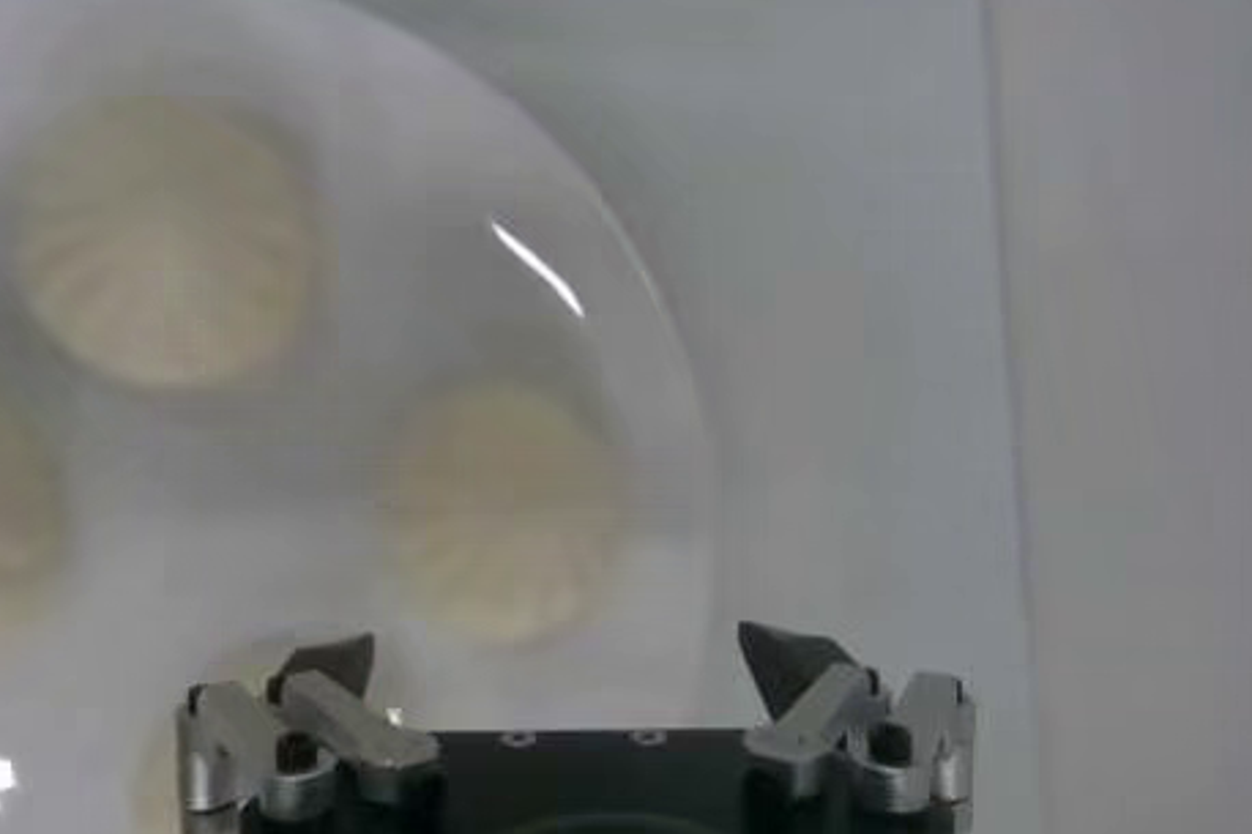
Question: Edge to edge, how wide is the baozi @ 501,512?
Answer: 8.4 cm

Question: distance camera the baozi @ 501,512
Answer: 30.1 cm

